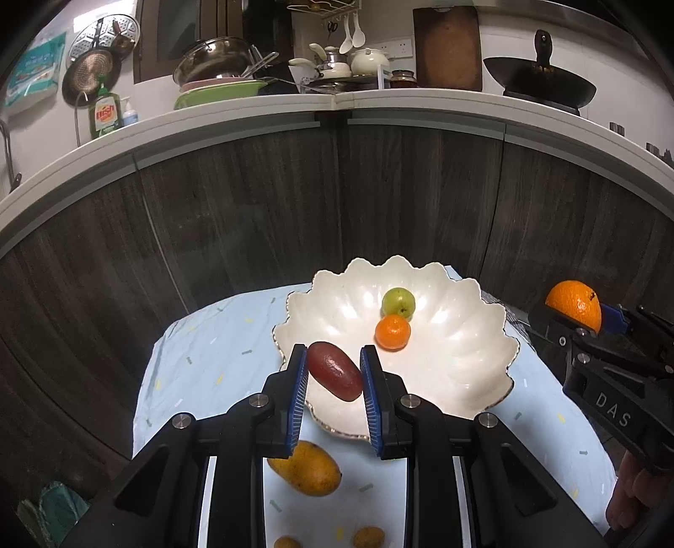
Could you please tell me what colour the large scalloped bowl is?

The scalloped bowl is white or cream.

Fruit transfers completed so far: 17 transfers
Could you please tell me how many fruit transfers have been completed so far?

17 transfers

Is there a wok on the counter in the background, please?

Yes, there is a black wok on the counter at the right.

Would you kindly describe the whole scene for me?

This is a kitchen where a cloth-covered surface holds a big bowl and several pieces of produce. A black gripper in the foreground holds an oblong item between its jaws, and another gripper on the right holds a round orange fruit. Dark cabinets and a counter with cookware stand behind.

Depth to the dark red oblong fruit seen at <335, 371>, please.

10.3 centimetres.

